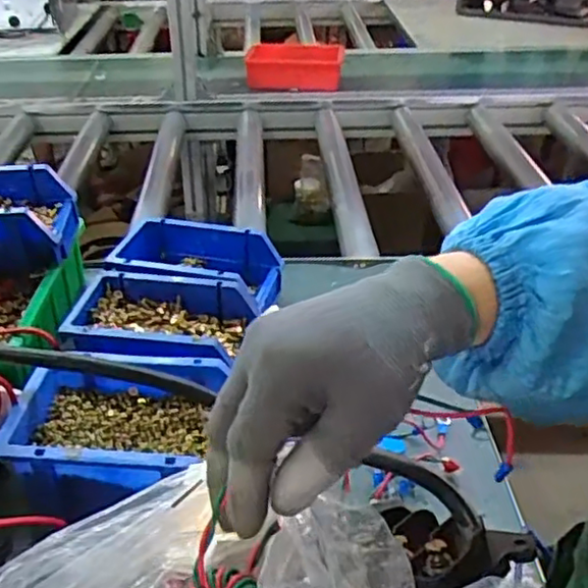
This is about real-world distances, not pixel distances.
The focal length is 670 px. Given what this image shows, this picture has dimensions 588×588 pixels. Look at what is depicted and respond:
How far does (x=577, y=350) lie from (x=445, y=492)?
0.392 feet

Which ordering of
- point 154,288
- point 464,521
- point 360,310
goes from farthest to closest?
point 154,288, point 464,521, point 360,310

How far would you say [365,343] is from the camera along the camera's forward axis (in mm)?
291

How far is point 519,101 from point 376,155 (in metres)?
0.827

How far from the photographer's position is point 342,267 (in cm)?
78.7

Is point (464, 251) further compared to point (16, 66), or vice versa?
point (16, 66)

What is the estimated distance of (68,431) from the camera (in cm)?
49.0

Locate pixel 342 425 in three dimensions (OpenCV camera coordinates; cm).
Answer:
(2.1, 5.6, 28.7)

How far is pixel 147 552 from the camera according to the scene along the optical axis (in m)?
0.338

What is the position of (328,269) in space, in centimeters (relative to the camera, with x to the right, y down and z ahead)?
(3.9, -2.7, 77.3)

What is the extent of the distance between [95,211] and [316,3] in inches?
37.58

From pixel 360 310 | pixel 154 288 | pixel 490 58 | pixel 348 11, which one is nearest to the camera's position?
pixel 360 310

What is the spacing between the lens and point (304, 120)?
1.353m

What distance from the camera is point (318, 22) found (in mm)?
2050

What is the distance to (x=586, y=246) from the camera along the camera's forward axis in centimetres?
32.2

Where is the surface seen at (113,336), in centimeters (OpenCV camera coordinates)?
(-15.2, 3.6, 55.8)

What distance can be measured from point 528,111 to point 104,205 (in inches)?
54.77

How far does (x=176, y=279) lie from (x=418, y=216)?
1.469 meters

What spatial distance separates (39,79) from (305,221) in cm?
118.2

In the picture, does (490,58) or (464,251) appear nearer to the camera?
(464,251)

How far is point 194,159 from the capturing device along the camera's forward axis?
134.7 centimetres

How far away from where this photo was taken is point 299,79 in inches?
53.74

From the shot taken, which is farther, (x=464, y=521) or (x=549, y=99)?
(x=549, y=99)
